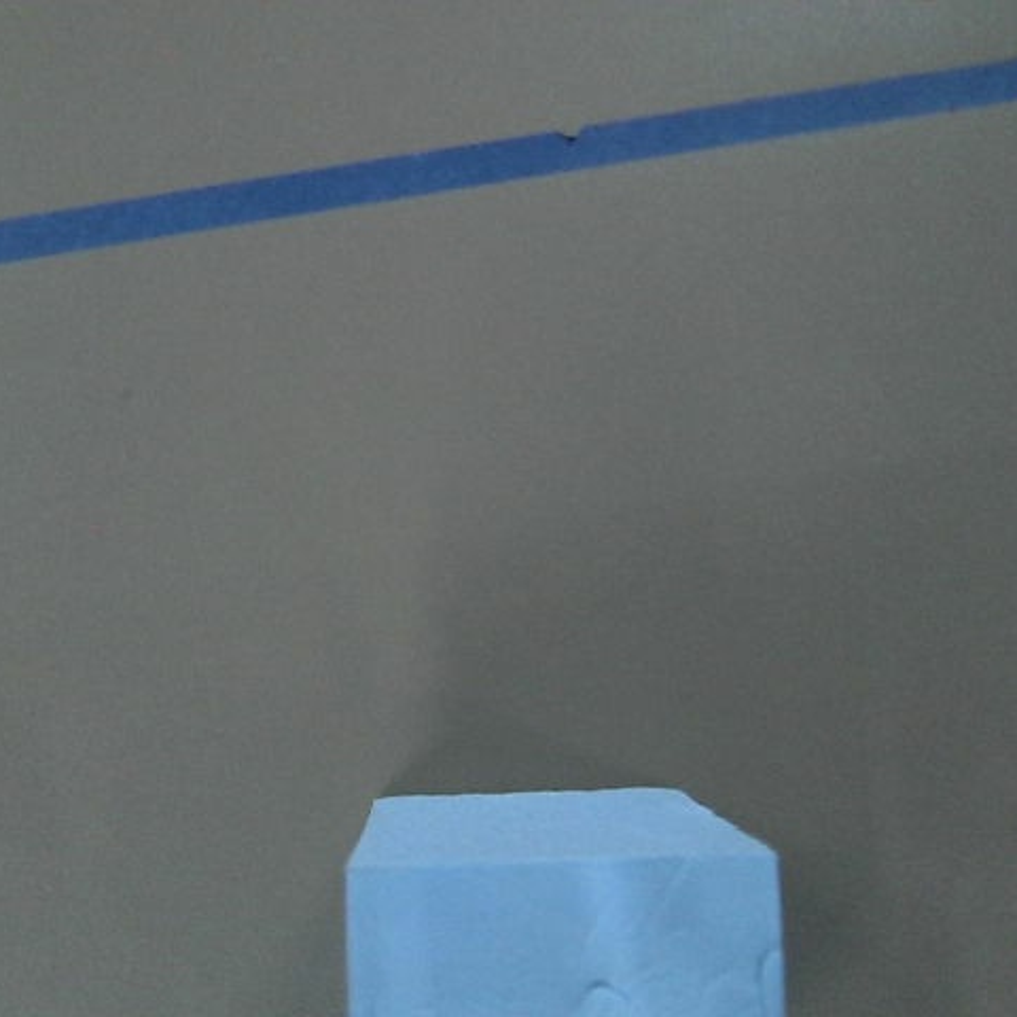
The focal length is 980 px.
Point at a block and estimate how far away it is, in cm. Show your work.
Pixel: (623, 901)
Edge pixels: (348, 902), (778, 902)
Size in pixels = 778 - 348 = 430 px
True size: about 5.9 cm
Depth = focal length * true size / size in pixels = 980 * 5.9 / 430 = 13.4 cm
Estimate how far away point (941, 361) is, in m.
0.211
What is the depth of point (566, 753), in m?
0.198
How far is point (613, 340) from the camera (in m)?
0.210
